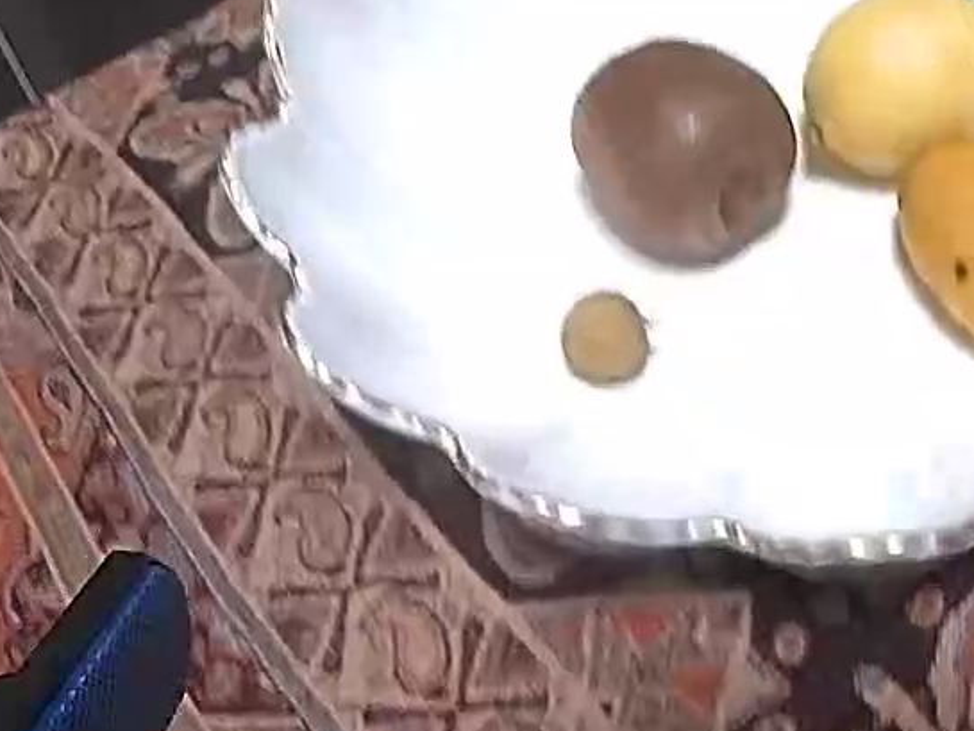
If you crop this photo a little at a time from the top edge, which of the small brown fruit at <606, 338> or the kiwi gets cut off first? the kiwi
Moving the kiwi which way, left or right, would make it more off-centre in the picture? right
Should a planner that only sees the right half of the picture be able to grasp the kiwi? yes
